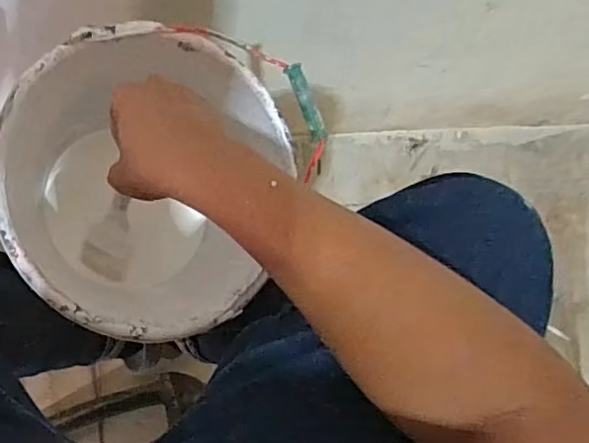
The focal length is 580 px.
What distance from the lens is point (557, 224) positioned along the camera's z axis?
120.9 cm

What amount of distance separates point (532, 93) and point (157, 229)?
68.7 cm

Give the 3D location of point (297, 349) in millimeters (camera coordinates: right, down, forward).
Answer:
(1, 94, 419)

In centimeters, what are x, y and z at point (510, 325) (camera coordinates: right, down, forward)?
(11.7, 6.1, 34.7)

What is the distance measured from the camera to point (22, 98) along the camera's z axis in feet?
1.60

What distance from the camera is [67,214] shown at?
26.40 inches

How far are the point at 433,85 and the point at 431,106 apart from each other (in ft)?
0.24

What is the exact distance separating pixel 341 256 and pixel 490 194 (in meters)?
0.14

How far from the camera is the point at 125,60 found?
0.63 m

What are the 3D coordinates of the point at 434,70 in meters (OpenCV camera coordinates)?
(0.190, -0.208, 0.946)

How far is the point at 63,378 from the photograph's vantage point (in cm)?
88.1

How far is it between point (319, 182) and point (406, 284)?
73.8cm

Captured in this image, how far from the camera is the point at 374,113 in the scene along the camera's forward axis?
102.2 cm

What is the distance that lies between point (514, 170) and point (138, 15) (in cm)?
80.6

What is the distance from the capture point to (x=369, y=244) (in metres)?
0.37

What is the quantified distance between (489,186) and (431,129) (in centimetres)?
72.5

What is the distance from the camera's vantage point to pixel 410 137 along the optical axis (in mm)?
1155

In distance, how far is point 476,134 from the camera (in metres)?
1.17
